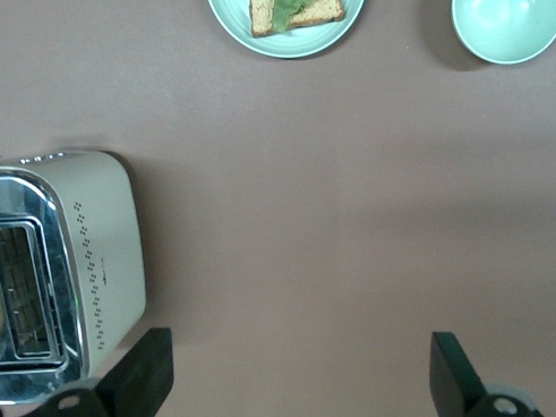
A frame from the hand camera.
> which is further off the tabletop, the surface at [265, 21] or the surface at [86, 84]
The surface at [265, 21].
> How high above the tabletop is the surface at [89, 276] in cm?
14.6 centimeters.
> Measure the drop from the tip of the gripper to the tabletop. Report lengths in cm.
43.5 centimeters.
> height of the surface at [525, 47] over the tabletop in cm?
3.4 centimeters.
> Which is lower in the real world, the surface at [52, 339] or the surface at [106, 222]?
The surface at [106, 222].
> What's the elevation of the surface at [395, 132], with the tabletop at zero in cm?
0.0 centimeters.
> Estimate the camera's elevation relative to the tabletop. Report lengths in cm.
58.5 centimeters.
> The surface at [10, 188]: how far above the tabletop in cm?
17.7 centimeters.
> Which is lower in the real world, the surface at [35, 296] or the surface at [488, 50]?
The surface at [488, 50].
